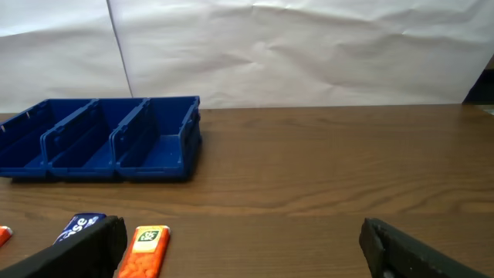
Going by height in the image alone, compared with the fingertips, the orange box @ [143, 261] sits lower.
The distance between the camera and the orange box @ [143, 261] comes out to 25.0 centimetres.
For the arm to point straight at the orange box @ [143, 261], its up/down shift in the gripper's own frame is 14.9 centimetres down.
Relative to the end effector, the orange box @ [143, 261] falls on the left.
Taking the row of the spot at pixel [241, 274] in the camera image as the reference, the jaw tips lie above it.
